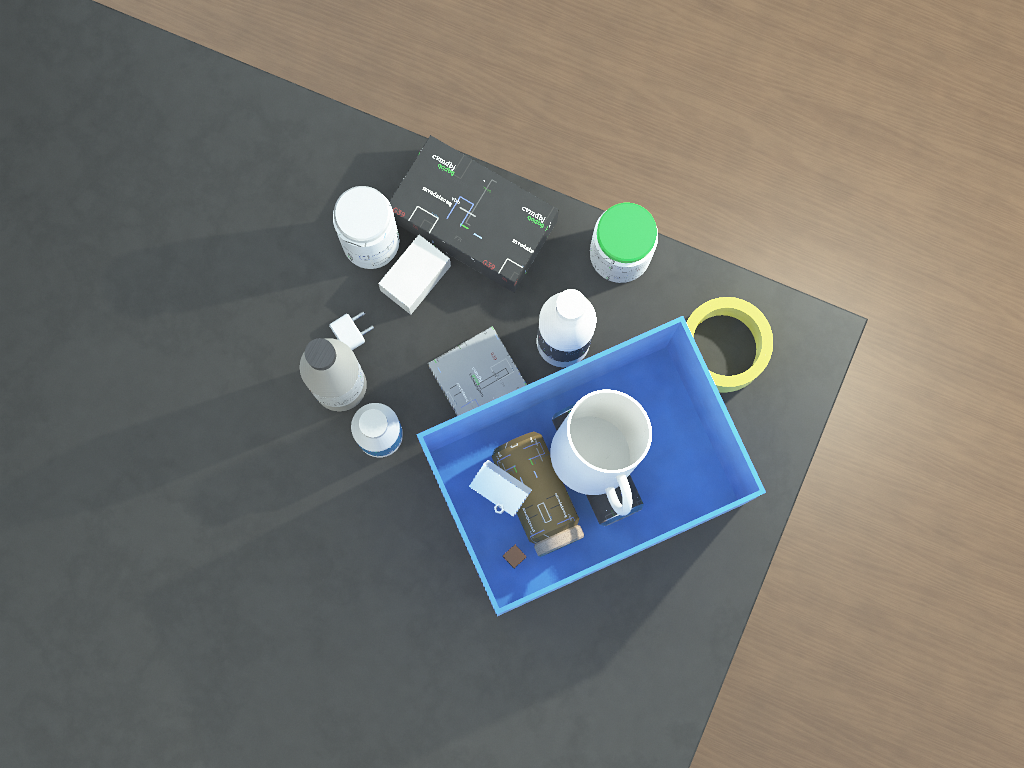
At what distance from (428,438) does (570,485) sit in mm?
165

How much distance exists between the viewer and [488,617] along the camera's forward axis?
2014 mm

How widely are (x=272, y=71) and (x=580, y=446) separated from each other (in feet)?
3.828

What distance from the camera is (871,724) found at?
2.760 metres

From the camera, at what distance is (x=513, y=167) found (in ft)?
9.427

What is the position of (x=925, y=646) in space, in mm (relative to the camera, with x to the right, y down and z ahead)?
(626, 398, 2776)

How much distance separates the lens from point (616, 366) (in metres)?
2.024

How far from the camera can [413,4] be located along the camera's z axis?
2908 mm

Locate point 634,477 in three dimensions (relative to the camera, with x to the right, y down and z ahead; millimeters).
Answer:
(136, 104, 2033)

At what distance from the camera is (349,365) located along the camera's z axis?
1.893 meters

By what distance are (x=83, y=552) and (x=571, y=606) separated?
0.541 meters

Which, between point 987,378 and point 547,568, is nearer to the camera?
point 547,568

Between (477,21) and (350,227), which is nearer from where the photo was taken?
(350,227)

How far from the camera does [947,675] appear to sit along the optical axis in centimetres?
277.1

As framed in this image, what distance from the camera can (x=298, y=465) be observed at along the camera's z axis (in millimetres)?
2035

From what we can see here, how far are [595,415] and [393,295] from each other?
260mm

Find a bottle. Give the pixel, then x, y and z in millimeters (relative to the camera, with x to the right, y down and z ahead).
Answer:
(333, 374), at (-182, -10, 1871)
